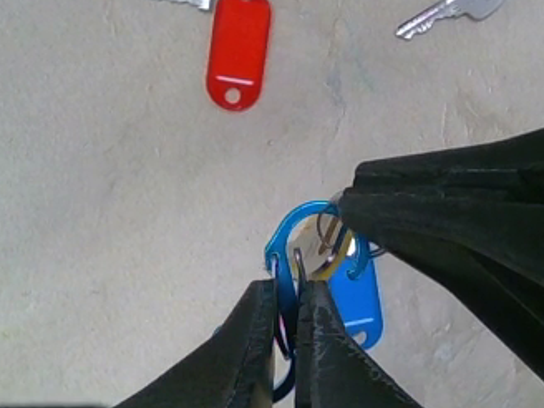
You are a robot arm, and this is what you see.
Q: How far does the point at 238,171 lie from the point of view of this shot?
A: 26.2 centimetres
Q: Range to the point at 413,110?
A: 27.4 centimetres
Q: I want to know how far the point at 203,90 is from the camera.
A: 25.6 centimetres
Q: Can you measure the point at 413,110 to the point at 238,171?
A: 8.1 centimetres
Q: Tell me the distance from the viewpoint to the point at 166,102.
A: 25.4 centimetres
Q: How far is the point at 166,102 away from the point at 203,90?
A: 1.5 centimetres
